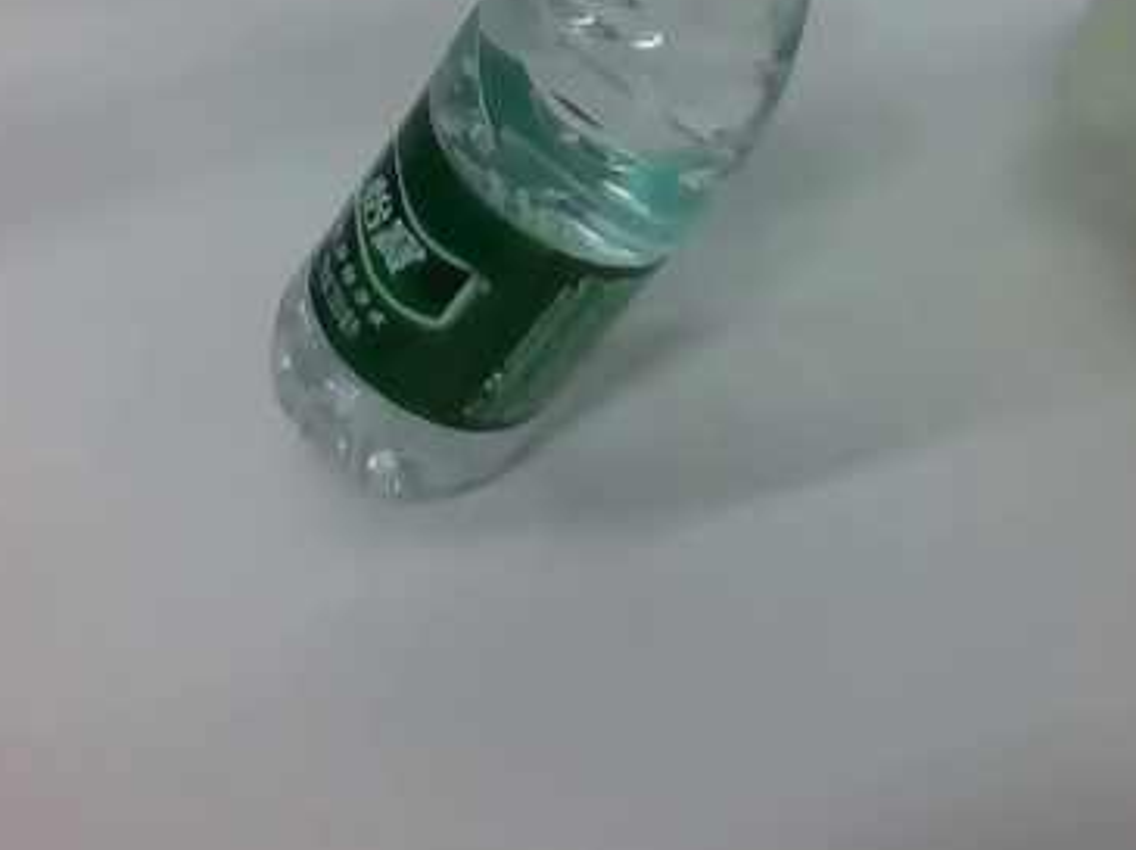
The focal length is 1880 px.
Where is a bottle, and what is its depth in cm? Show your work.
Location: (611, 76)
Edges: (472, 16), (708, 195)
Apparent size = √((708 − 472)² + (195 − 16)²) = 296 px
Actual size ≈ 5.5 cm
Depth = focal length × actual size ÷ apparent size = 1880 × 5.5 ÷ 296 = 34.9 cm
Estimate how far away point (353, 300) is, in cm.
37.5
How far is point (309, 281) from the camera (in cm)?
39.3
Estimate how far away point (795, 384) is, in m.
0.422
